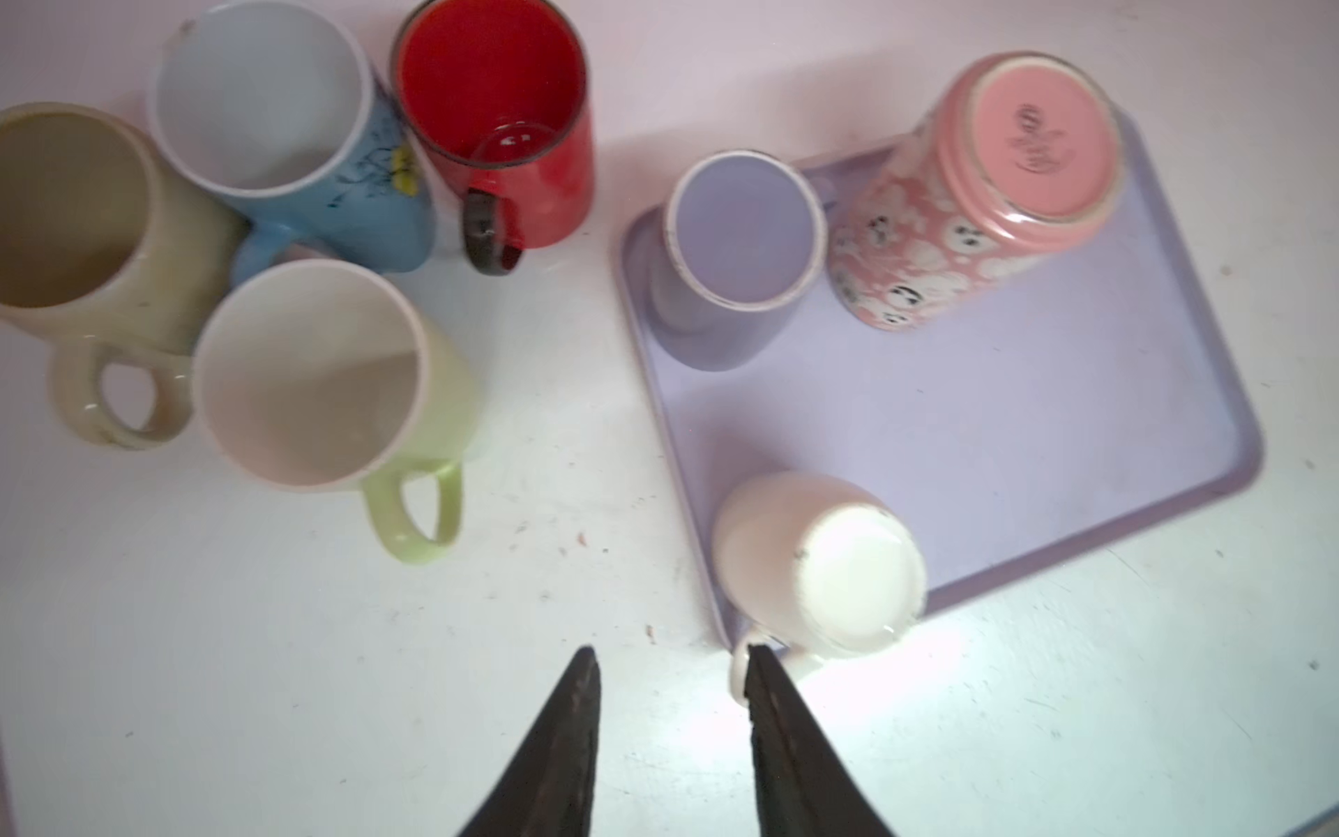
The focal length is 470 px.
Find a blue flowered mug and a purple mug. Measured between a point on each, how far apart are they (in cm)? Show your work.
Blue flowered mug: at (272, 114), depth ~ 21.1 cm
Purple mug: at (736, 266), depth ~ 21.1 cm
Offset in the image plane ~ 21.9 cm
Depth offset = 21.1 - 21.1 = 0.0 cm
Distance = sqrt(offset in the image plane**2 + depth offset**2) = sqrt(21.9**2 + 0.0**2) = 21.9 cm
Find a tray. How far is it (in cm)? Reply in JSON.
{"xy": [1043, 423], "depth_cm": 30.6}
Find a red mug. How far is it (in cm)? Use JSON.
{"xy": [485, 59], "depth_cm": 24.4}
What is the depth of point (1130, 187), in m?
0.335
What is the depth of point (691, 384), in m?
0.288
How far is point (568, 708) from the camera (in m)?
0.076
